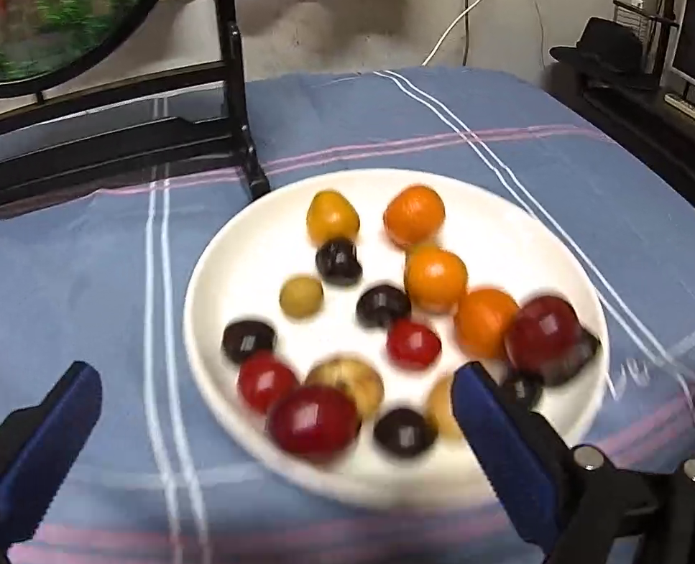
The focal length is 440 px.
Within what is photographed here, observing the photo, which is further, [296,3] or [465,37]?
[465,37]

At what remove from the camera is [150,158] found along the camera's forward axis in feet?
1.161

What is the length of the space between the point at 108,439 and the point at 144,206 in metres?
0.219

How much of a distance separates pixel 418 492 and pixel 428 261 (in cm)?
12.9

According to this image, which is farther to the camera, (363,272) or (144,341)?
(363,272)

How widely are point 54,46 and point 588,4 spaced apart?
1.447 m

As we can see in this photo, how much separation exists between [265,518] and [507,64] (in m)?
1.285

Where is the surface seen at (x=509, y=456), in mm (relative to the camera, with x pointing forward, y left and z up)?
(88, -37, -39)

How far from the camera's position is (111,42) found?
0.270m

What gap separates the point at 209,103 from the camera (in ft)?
1.624

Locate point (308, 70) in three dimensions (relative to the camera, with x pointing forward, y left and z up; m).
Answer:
(0.983, 0.082, 0.510)

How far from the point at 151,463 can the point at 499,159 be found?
1.256 feet

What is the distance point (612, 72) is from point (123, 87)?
115.1 centimetres

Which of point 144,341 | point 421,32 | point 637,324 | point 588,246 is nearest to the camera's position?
point 144,341

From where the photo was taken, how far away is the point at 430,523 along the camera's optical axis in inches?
7.47

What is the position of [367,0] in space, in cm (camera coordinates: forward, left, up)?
(90.2, -7.2, 66.4)

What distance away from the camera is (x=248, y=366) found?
0.202 m

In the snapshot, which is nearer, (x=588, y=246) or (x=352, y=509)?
(x=352, y=509)

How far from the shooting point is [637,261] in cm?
31.4

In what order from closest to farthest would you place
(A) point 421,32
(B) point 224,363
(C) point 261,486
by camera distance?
(C) point 261,486
(B) point 224,363
(A) point 421,32

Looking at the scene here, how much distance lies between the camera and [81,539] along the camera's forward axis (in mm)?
157

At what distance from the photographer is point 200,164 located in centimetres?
40.6

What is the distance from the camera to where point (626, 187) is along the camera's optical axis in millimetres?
390
